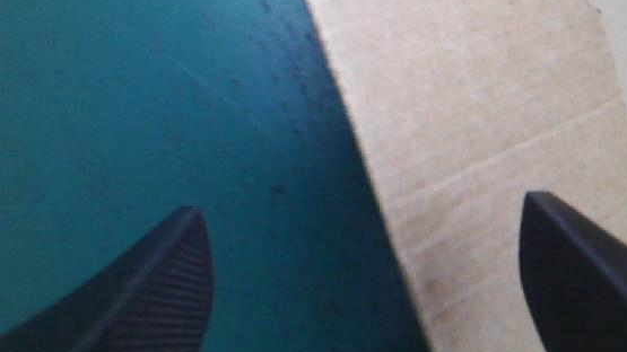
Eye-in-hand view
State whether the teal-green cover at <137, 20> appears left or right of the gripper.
Left.

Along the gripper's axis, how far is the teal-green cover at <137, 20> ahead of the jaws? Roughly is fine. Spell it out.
One hundred forty-nine millimetres.

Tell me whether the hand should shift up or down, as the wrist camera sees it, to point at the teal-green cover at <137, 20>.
Up.

